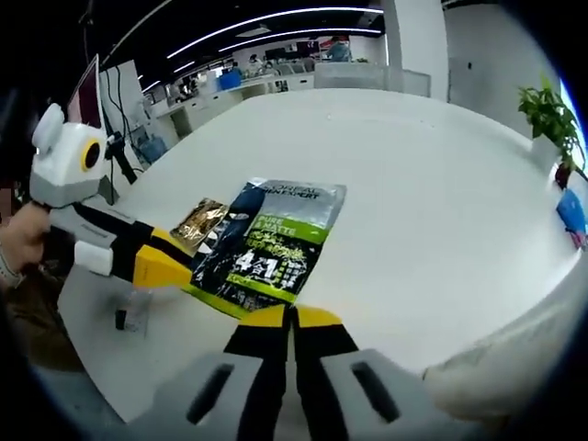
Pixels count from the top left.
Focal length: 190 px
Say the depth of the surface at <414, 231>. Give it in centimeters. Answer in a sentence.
The surface at <414, 231> lies at roughly 14.8 centimeters from the camera.

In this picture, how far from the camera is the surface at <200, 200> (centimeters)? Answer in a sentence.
The camera is separated from the surface at <200, 200> by 23.2 centimeters.

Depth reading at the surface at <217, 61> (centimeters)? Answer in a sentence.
Measured from the camera, the surface at <217, 61> is 355.7 centimeters away.

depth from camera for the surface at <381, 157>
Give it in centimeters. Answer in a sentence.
The distance between the camera and the surface at <381, 157> comes out to 24.3 centimeters.

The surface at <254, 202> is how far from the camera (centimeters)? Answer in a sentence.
The distance between the lens and the surface at <254, 202> is 20.8 centimeters.

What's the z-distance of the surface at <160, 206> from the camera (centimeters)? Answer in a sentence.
By my estimate, the surface at <160, 206> is 24.4 centimeters from the camera.

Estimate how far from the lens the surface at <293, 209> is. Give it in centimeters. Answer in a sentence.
Relative to the camera, the surface at <293, 209> sits at a depth of 19.1 centimeters.

